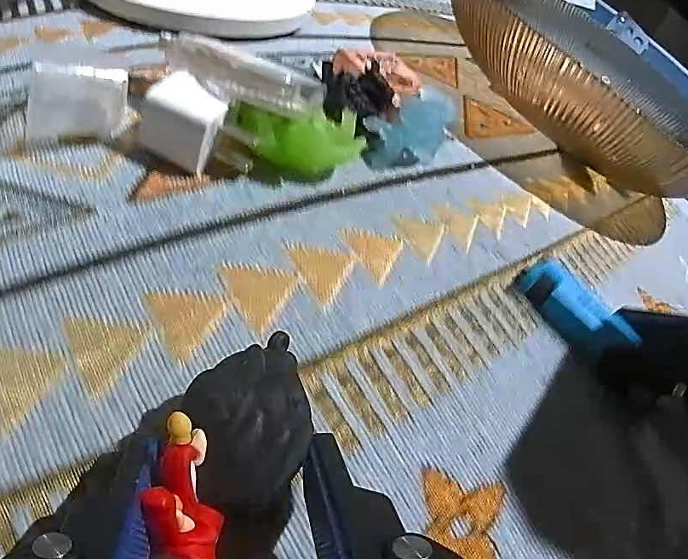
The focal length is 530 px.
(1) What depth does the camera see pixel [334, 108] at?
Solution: 207 mm
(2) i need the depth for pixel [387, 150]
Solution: 232 mm
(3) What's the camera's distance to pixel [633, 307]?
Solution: 258 mm
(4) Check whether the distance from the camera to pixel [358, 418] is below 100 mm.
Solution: No
